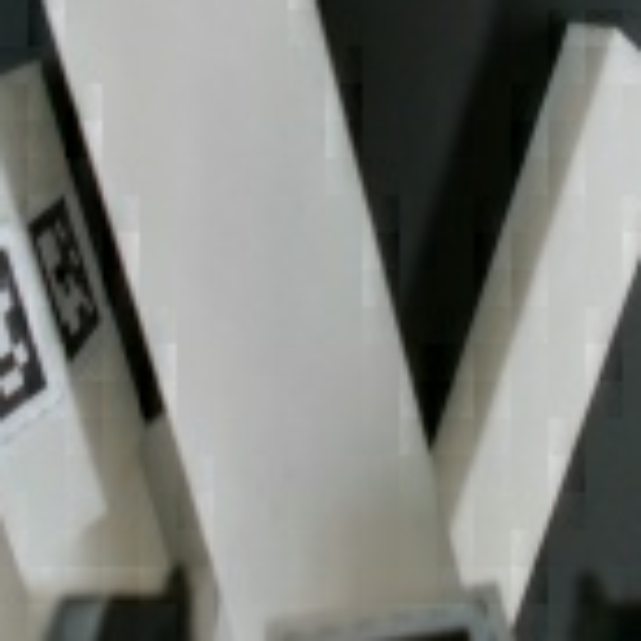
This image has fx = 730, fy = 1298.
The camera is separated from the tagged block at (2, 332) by 0.134 meters.
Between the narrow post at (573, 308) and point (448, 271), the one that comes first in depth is the narrow post at (573, 308).
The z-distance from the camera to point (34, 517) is 0.139 meters.
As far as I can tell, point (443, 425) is 0.196 meters from the camera.
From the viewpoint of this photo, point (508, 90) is 0.187 meters away.
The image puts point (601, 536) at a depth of 0.205 meters.
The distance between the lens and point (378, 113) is 0.187 meters.
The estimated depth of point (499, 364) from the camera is 0.171 meters.
